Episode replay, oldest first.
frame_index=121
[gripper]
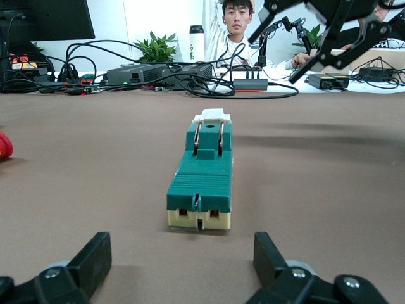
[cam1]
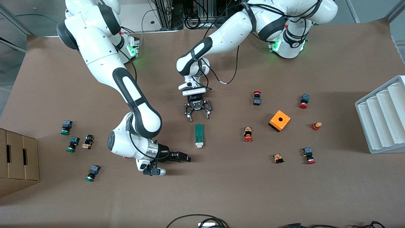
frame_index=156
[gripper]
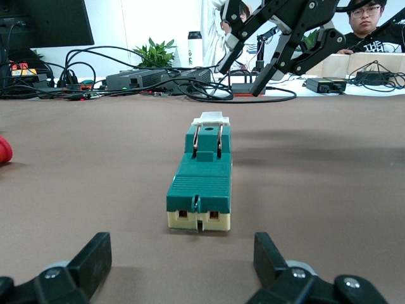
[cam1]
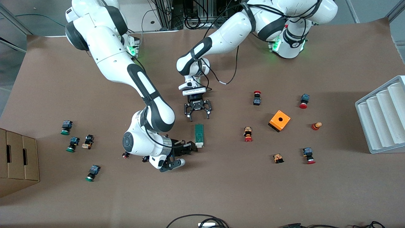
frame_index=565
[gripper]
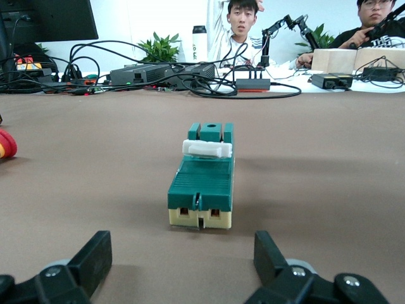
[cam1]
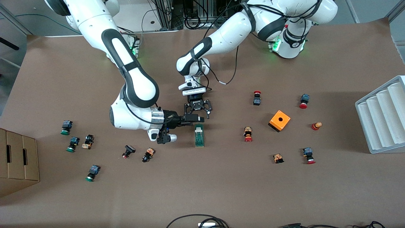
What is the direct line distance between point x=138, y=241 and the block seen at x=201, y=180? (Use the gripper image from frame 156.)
0.061 metres
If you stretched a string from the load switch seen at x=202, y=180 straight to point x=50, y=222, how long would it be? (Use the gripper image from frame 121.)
0.120 metres
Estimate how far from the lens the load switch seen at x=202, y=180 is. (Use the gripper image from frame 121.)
0.179 metres
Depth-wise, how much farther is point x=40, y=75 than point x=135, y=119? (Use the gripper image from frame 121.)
0.454 metres
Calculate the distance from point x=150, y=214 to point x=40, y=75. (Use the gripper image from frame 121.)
0.956 metres
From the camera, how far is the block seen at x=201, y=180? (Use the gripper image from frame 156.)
0.182 metres
